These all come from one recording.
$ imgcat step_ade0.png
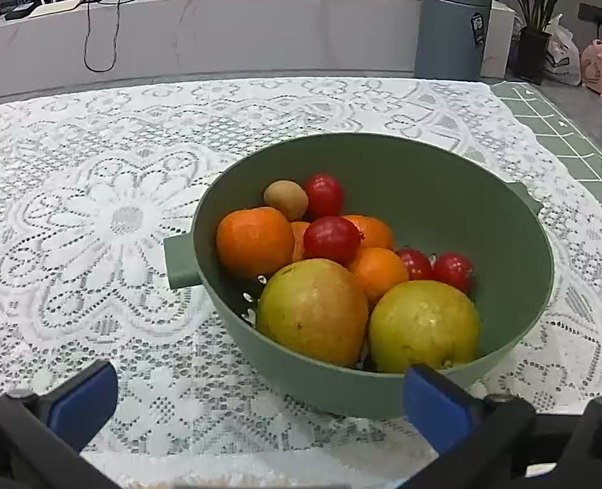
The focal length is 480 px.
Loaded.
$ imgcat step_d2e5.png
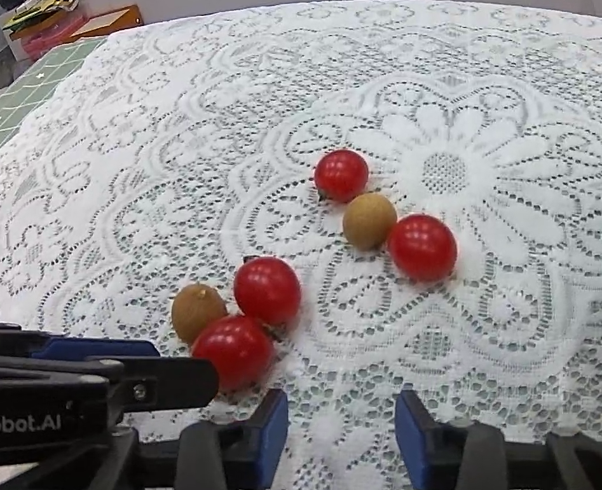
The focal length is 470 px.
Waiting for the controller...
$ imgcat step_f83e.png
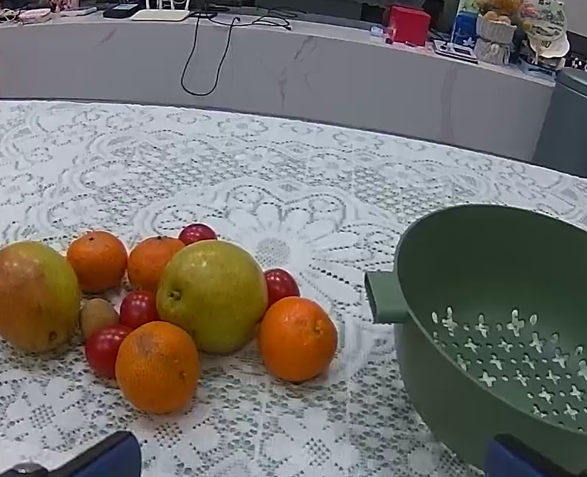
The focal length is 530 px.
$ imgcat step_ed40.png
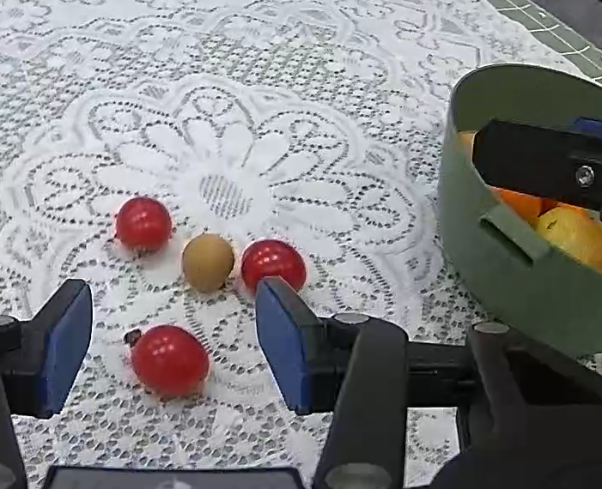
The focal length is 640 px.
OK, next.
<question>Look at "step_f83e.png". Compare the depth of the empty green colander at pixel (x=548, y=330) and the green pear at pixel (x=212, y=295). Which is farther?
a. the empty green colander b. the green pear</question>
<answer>a</answer>
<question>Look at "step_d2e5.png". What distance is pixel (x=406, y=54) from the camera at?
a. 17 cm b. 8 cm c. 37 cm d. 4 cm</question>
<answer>c</answer>
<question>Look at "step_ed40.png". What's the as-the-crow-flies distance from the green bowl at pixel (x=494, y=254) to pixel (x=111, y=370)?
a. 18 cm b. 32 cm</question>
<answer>a</answer>
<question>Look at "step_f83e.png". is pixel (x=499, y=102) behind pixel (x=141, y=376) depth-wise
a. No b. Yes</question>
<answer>b</answer>
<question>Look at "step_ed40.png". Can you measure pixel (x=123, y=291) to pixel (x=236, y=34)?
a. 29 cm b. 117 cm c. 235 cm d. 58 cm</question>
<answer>a</answer>
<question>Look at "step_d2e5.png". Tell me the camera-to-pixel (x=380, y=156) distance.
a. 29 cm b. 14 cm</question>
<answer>a</answer>
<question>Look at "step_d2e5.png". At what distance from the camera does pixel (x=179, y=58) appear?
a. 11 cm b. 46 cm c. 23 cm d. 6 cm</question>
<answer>b</answer>
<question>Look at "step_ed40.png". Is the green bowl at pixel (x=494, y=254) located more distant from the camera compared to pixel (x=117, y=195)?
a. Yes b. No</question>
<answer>b</answer>
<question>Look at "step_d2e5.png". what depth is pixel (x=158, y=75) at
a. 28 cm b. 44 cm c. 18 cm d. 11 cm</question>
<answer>b</answer>
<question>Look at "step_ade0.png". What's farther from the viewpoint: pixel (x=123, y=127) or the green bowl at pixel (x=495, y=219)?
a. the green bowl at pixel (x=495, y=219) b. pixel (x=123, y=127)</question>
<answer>b</answer>
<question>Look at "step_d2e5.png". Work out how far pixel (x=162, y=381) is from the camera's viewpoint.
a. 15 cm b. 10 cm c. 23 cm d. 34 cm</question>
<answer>a</answer>
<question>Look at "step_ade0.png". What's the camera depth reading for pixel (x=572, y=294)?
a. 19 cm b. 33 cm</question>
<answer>b</answer>
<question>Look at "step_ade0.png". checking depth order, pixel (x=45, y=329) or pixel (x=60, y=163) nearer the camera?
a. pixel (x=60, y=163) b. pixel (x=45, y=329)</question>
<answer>b</answer>
